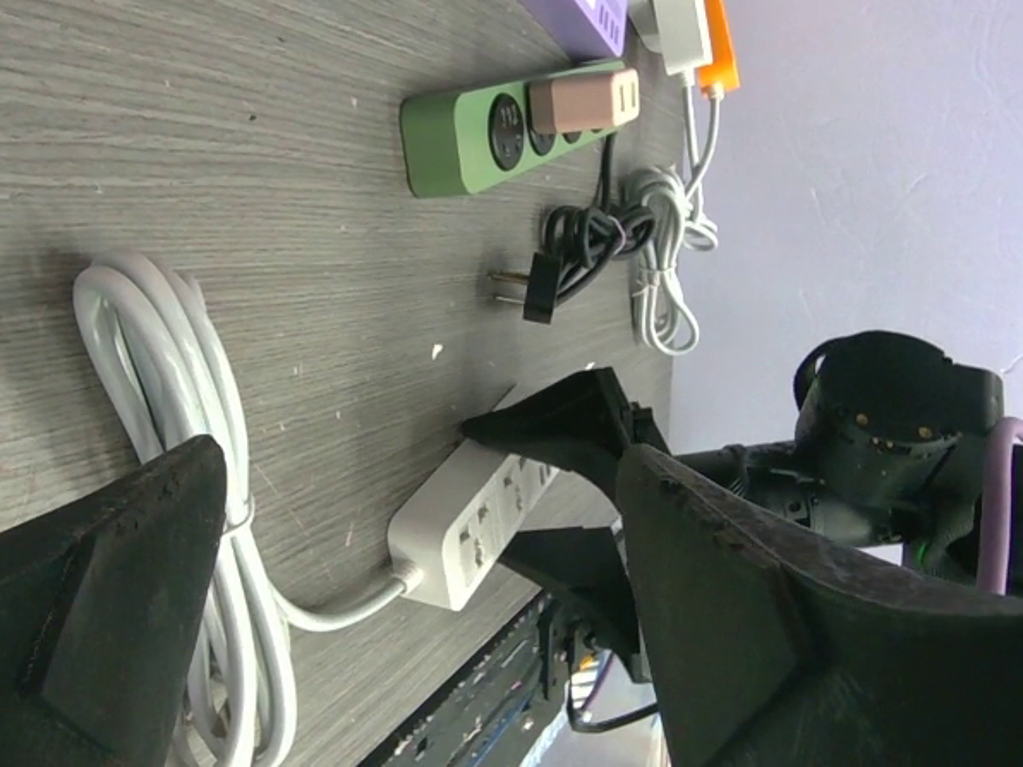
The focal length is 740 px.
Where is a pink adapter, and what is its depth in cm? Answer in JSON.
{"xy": [579, 102], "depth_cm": 36.3}
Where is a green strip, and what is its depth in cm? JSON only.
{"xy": [460, 131], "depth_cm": 32.6}
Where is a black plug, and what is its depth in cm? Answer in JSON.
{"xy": [539, 280], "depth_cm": 40.7}
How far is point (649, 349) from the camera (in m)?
0.733
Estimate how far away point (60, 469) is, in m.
0.208
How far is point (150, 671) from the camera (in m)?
0.107
